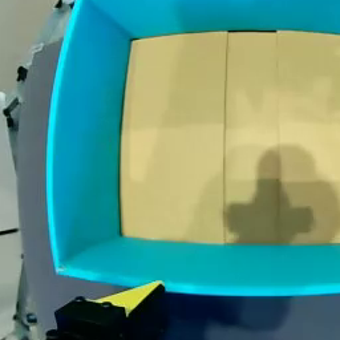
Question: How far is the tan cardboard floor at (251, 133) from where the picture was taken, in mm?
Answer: roughly 329 millimetres

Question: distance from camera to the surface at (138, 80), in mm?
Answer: roughly 384 millimetres

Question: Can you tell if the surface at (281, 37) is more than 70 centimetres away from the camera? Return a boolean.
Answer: false

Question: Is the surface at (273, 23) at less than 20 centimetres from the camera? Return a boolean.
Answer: false

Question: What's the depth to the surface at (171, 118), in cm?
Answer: roughly 36.5 centimetres

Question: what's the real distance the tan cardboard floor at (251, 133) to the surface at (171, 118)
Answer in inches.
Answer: roughly 4.2 inches

